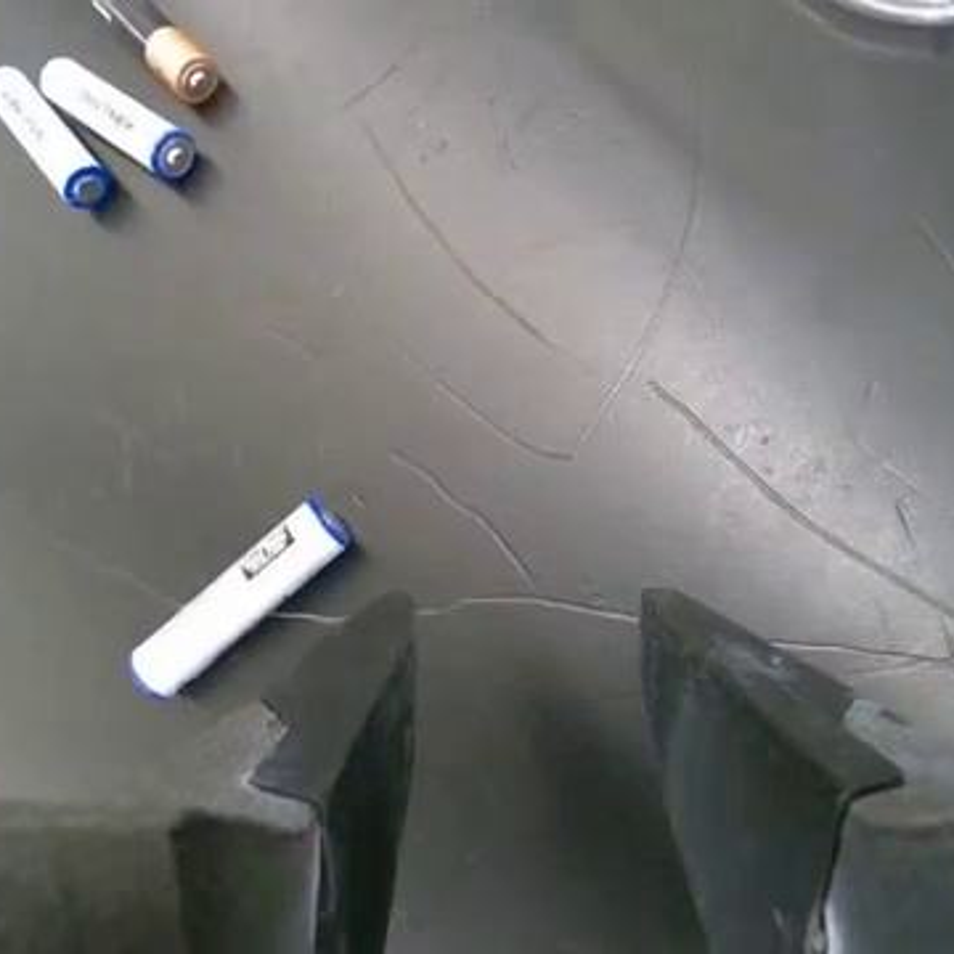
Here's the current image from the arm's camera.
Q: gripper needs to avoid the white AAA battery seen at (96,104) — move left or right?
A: right
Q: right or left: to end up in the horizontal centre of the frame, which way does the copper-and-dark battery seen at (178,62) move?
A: right
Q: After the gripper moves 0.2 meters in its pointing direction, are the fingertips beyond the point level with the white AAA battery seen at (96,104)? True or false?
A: True.
